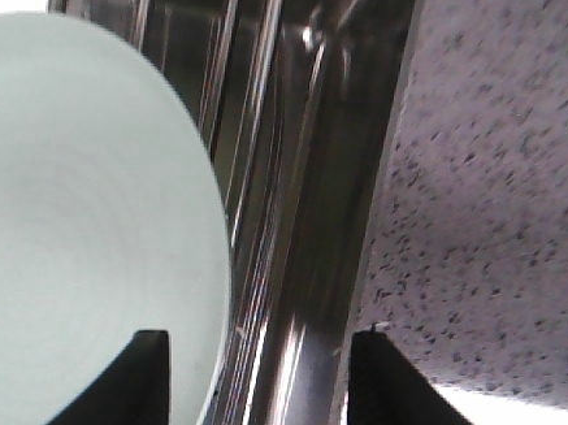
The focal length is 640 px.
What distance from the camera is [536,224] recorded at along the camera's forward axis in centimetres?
20.6

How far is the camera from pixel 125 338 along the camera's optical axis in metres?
0.233

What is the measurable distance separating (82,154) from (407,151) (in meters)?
0.114

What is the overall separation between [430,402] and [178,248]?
13.6cm

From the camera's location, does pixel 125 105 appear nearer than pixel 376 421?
No

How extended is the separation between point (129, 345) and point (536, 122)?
0.495 feet

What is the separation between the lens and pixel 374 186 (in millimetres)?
207

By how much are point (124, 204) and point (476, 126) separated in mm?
120

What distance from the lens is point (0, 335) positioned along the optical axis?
0.233m

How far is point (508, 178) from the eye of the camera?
205mm

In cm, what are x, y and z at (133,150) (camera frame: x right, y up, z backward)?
(-5.2, 2.2, -22.1)

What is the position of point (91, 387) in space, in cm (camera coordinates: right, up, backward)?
(-2.8, -2.5, -9.2)

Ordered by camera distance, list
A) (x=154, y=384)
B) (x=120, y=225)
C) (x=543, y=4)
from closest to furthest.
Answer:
(x=154, y=384) < (x=543, y=4) < (x=120, y=225)

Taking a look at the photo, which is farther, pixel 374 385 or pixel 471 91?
pixel 471 91

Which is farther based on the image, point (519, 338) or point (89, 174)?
point (89, 174)

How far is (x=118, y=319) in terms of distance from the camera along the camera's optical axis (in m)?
0.229

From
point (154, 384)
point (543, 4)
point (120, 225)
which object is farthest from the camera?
point (120, 225)

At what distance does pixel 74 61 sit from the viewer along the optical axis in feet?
0.743

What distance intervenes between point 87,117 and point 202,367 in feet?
0.319

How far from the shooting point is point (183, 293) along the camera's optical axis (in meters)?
0.215

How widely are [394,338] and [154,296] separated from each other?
8.2 centimetres

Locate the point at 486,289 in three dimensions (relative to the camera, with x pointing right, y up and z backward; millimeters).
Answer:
(64, -24, -206)

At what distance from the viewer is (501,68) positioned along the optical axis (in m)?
0.204
